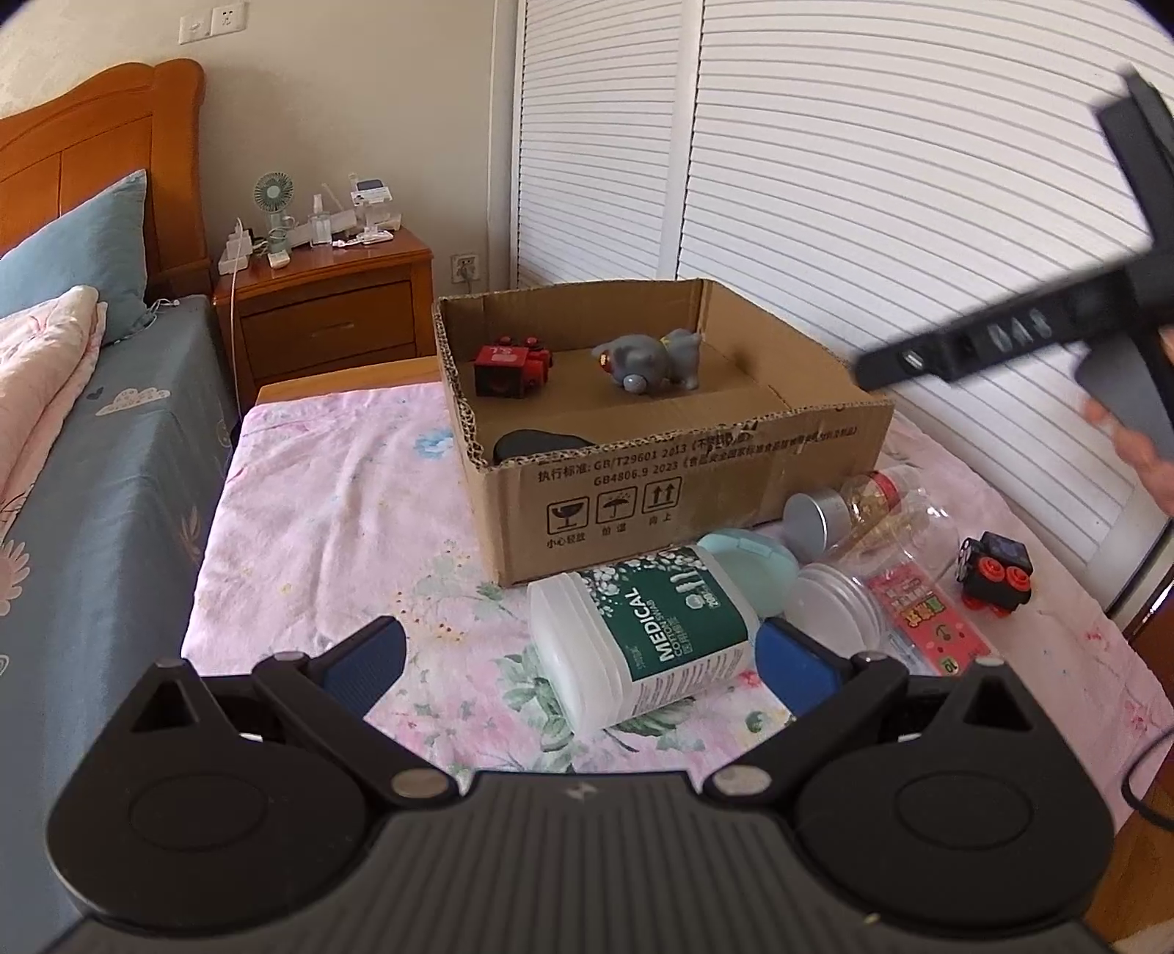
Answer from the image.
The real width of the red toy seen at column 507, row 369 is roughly 0.053 metres.
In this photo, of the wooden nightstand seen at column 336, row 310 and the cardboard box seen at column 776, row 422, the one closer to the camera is the cardboard box.
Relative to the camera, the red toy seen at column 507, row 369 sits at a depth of 0.376 metres.
